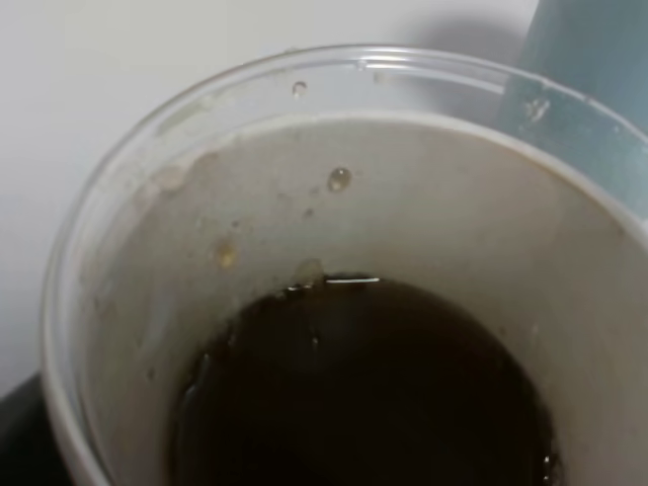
closest to cam between the surface at (258, 20) and the surface at (41, 434)?
The surface at (41, 434).

How far off is the surface at (644, 470) from whoever took this picture?
101 mm.

Measure the straight-line distance from the surface at (41, 434) to the surface at (258, 20).
193 mm.

